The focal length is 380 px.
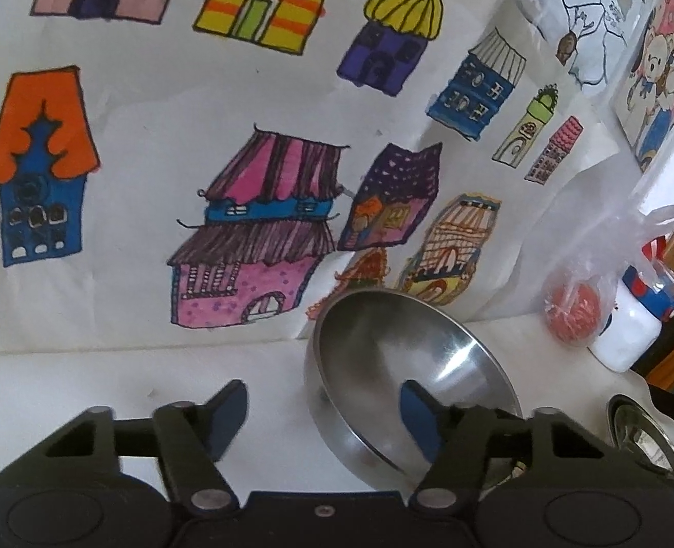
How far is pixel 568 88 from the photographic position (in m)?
0.200

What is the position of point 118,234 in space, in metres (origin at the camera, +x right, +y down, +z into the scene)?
(-0.086, -0.017, 0.135)

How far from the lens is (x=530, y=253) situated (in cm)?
33.7

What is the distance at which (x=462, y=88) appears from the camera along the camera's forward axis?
0.165 meters

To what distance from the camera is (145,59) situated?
0.321 feet

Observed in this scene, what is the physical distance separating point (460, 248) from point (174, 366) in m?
0.199

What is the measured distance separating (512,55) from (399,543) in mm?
213

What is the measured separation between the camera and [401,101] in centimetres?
15.5

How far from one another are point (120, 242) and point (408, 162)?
0.137m

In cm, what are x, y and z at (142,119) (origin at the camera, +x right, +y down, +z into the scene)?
(-6.5, -5.3, 11.1)

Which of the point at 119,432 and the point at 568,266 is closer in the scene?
the point at 119,432

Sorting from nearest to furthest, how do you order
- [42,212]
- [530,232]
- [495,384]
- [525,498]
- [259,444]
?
1. [525,498]
2. [42,212]
3. [259,444]
4. [495,384]
5. [530,232]

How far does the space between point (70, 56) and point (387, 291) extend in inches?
7.33

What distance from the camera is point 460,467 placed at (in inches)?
2.64

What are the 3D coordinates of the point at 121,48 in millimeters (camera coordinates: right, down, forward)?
(-66, -72, 91)

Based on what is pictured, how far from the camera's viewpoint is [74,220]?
0.120m

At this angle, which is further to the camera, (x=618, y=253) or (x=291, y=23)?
(x=618, y=253)

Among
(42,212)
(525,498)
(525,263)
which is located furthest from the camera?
(525,263)

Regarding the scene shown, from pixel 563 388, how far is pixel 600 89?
0.923 feet

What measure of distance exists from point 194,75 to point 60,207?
0.226 ft

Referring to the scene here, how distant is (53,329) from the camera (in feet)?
0.465

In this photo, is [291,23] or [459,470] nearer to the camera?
[459,470]

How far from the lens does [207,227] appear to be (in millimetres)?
154
